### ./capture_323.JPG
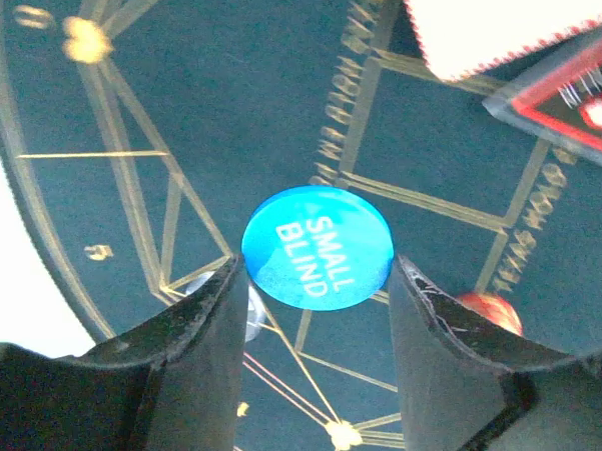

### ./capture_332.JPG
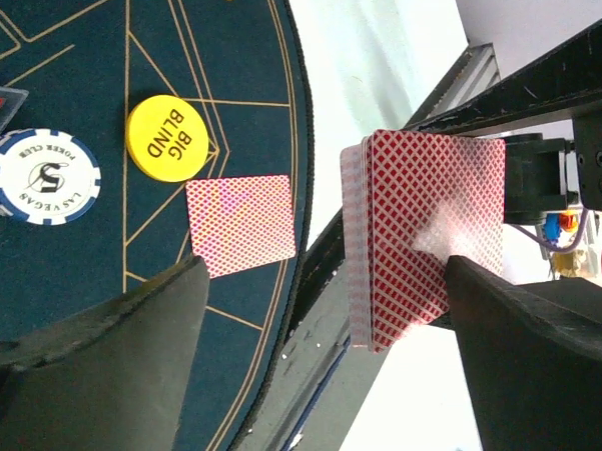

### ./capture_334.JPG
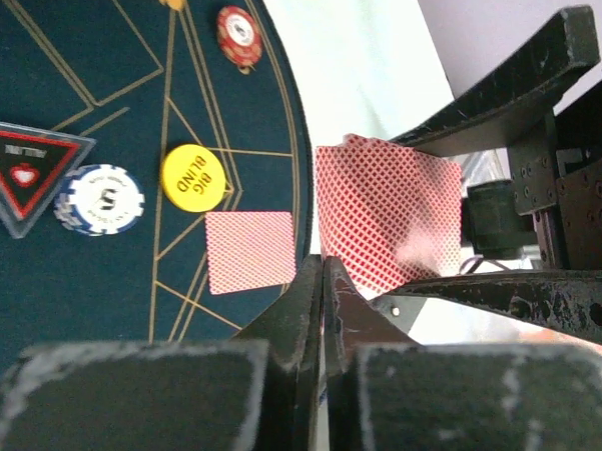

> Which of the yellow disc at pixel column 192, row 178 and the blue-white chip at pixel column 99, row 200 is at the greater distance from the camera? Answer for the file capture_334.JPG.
the yellow disc
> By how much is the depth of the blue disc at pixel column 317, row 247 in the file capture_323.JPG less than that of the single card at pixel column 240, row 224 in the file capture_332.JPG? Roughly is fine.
159 millimeters
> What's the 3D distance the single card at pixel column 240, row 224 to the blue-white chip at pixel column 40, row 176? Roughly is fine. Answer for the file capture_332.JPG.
approx. 134 millimeters
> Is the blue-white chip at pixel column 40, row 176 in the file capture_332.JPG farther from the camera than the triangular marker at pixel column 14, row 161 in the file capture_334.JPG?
no
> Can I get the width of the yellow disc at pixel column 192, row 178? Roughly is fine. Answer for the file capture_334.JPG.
approx. 51 millimeters
